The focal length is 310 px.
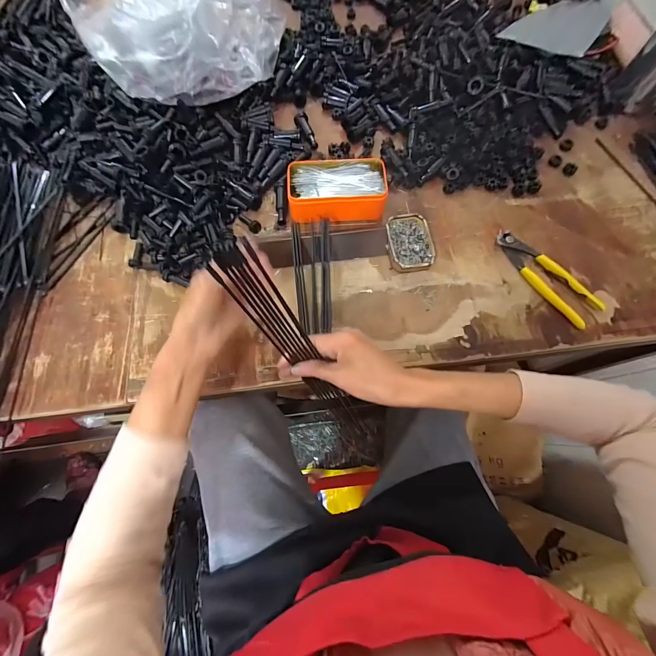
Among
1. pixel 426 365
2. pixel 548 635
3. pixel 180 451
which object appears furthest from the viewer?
pixel 426 365

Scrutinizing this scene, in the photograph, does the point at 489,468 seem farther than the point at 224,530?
Yes

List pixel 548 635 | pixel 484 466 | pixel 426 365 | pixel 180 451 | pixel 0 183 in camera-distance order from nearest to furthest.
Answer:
pixel 548 635, pixel 180 451, pixel 426 365, pixel 0 183, pixel 484 466

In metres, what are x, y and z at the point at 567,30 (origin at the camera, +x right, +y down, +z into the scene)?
(0.433, -0.539, 0.562)

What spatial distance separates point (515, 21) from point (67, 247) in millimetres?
899

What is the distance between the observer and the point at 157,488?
1.000ft

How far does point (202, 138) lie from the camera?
0.49 m

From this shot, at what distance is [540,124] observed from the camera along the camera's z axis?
0.52 meters

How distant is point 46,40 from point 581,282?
1.01 m

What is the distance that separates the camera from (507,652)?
0.19 m

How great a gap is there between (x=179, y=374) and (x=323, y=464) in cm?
83.0

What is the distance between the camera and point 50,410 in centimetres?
38.4

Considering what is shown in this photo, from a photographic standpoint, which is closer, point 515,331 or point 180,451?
point 180,451

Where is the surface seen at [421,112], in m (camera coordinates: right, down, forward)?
(0.156, -0.361, 0.518)

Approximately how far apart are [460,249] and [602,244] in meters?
0.20

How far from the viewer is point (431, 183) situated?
19.42 inches

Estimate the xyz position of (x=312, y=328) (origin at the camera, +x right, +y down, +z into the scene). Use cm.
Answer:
(-2.0, 0.0, 40.6)

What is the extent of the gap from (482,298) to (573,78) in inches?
17.75

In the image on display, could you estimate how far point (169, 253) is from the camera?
0.44 metres

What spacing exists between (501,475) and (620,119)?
901 millimetres

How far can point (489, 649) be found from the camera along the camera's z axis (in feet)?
0.60

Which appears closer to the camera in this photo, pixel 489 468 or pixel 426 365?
pixel 426 365

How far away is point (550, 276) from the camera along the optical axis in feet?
1.44
